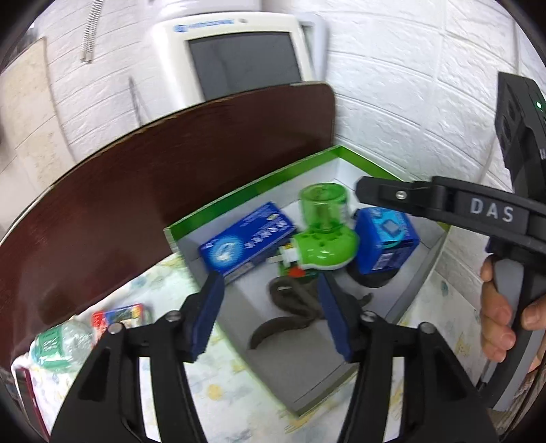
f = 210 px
- Is point <308, 215> out past 40 cm from the camera?
= nope
- what is distance of point <383, 128> to the camera
Give it in centimetres.
= 26.1
- For point <141, 206> and point <277, 227>, which is farther from the camera?
= point <277, 227>
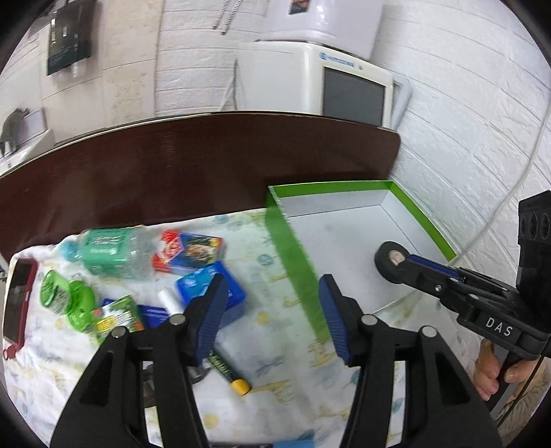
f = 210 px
- Is point <227, 199> out past 20 cm from the camera?
= yep
- what is distance of point <404, 179> to the camera
Give it in centimetres.
= 39.4
- For point <132, 292> and point <381, 227>, which is farther from the camera?
= point <381, 227>
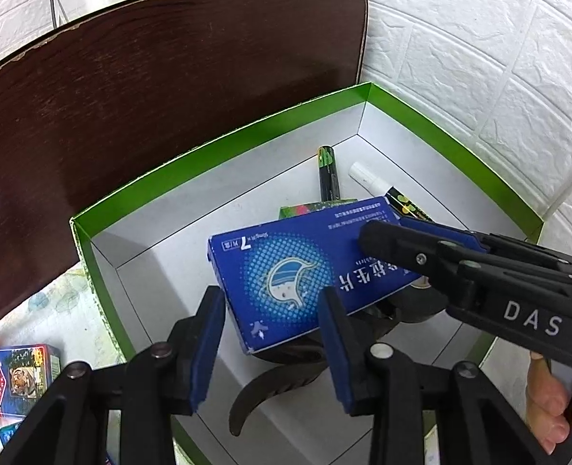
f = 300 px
- Is point <506, 240> out past 5.9 cm from the camera?
= yep
- what is distance of point <115, 250> to the camera
Give it in centimetres.
= 18.6
- For point <162, 119> and point <284, 285>, which is farther from the camera?
= point <162, 119>
